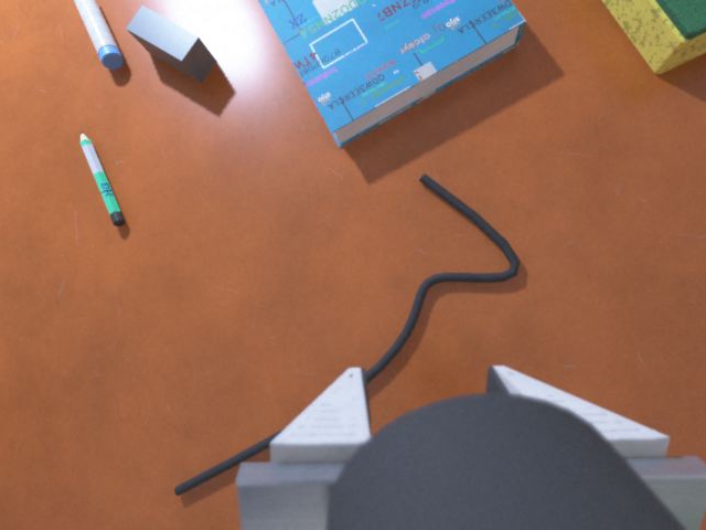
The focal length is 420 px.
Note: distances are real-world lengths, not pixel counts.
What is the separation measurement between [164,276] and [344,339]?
0.14 m

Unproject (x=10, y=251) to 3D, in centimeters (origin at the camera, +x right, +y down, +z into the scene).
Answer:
(-26.9, -1.1, 32.3)

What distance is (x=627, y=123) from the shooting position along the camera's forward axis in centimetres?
26.0

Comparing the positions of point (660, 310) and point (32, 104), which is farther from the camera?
point (32, 104)

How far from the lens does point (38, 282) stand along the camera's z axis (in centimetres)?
31.4

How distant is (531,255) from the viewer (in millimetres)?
256

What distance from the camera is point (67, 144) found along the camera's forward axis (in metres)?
0.33

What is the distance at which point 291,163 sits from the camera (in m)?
0.29

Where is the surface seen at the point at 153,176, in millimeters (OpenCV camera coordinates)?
(-150, -67, 312)

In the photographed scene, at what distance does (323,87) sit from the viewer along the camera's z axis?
0.28 meters

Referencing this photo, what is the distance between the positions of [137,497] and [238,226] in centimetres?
19.0

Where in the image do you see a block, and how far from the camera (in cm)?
(172, 43), 29.7 cm

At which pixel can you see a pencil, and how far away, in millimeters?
(102, 181), 310 millimeters

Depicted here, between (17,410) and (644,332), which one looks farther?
(17,410)

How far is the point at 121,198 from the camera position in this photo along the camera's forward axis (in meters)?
0.31

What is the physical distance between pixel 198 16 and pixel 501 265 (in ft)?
0.98

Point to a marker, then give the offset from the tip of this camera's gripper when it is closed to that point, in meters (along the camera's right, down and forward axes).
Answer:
(99,33), offset (-0.222, -0.218, 0.191)

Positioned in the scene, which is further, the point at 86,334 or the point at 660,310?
the point at 86,334

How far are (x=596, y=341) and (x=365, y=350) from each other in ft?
0.43

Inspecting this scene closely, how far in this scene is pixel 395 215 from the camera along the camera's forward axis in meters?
0.28
